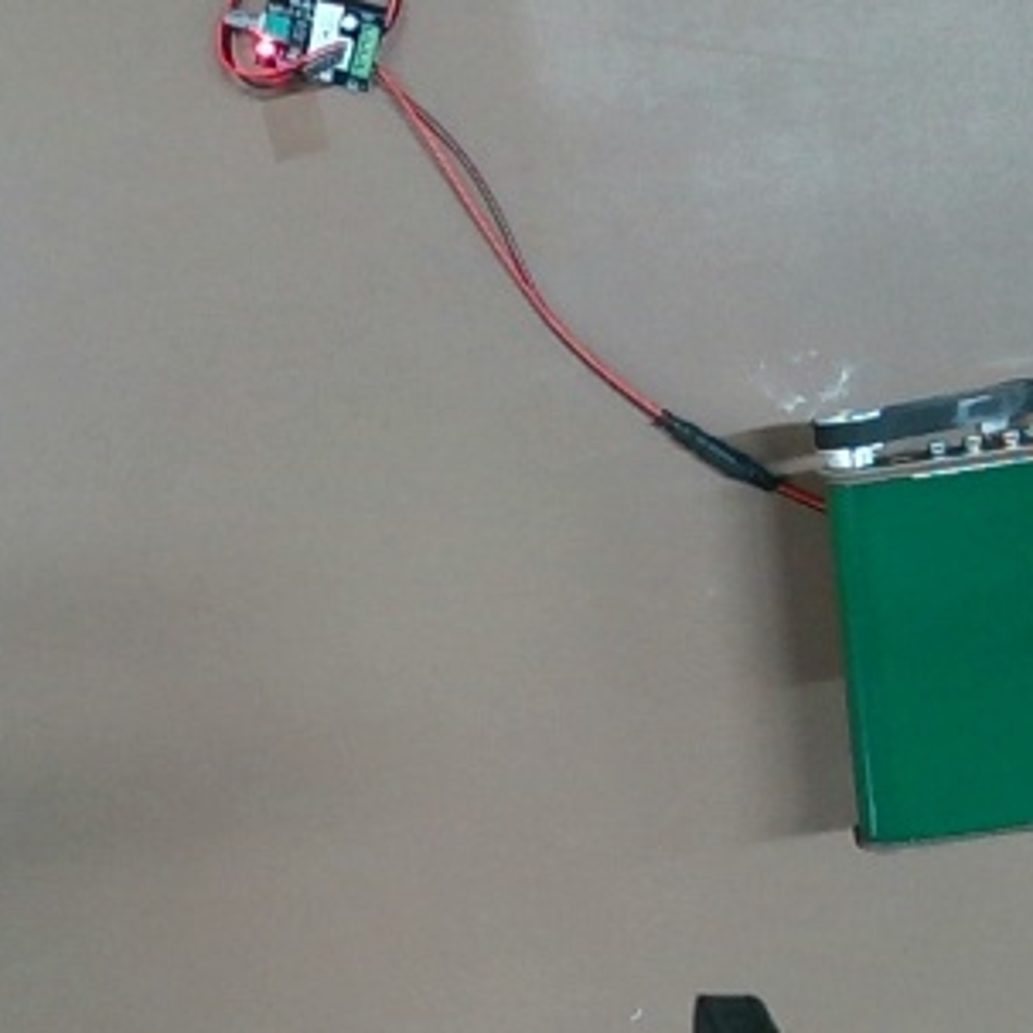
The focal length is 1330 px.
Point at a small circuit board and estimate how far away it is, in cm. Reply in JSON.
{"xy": [305, 22], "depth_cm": 54.2}
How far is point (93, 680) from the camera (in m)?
0.603
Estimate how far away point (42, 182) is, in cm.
56.6
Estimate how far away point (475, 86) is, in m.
0.556
